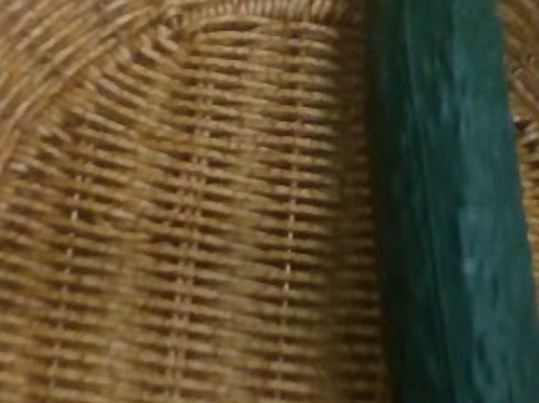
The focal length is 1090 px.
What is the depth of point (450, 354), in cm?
25.3
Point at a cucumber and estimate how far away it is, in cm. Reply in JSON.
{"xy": [463, 305], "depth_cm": 25.5}
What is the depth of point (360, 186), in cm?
30.9
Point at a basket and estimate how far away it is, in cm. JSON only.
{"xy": [53, 305], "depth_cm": 30.3}
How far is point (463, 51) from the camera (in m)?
0.28
